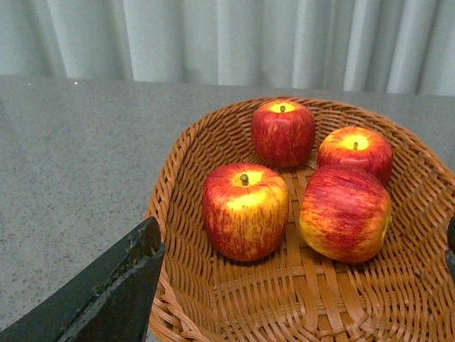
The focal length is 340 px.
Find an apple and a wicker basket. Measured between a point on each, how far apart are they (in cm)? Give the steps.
Apple: pixel (347, 204), depth ≈ 23.7 cm
Wicker basket: pixel (295, 300), depth ≈ 23.9 cm
Offset across the image ≈ 7.6 cm
Depth offset = 23.9 - 23.7 = 0.2 cm
Total distance = √(offset across the image² + depth offset²) = √(7.6² + 0.2²) = 7.6 cm
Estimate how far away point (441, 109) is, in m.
0.587
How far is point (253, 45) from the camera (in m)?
0.632
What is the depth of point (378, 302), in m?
0.239
